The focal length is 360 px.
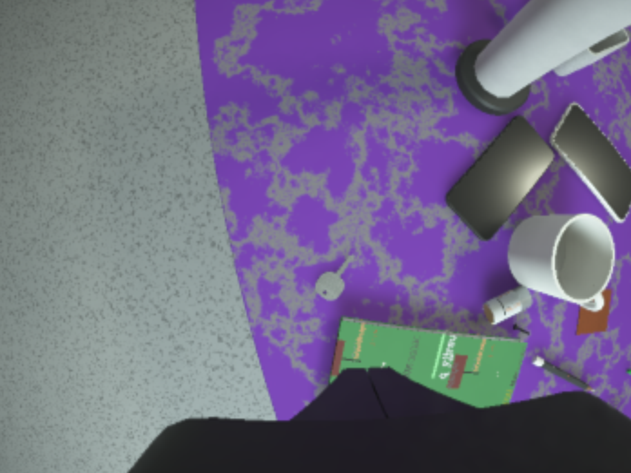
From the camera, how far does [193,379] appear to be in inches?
41.49

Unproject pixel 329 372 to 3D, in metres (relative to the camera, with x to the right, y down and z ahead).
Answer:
(0.014, 0.145, 0.364)

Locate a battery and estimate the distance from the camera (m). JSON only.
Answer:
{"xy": [508, 305], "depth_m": 0.332}

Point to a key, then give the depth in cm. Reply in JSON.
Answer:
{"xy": [332, 281], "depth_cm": 35.7}

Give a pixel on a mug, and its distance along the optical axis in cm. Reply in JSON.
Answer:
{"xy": [573, 256], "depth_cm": 33.3}

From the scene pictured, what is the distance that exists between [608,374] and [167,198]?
1.141m

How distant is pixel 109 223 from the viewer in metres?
1.045

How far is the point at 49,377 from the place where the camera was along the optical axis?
3.523ft

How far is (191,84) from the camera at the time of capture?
102.5 centimetres

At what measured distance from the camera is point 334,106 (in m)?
0.355

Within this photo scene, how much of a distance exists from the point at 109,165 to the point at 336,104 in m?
0.986

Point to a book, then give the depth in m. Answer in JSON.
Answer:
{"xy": [434, 357], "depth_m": 0.343}

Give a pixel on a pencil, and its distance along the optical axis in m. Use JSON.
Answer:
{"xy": [561, 374], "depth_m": 0.348}

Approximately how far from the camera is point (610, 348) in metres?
0.354

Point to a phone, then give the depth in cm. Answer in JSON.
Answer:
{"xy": [499, 178], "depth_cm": 34.5}

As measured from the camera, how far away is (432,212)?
0.356 metres

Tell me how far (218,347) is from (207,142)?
2.051 ft

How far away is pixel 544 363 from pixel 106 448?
149.0 cm

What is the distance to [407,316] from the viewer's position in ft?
1.181

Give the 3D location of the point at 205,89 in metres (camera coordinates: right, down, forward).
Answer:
(-0.121, -0.160, 0.358)
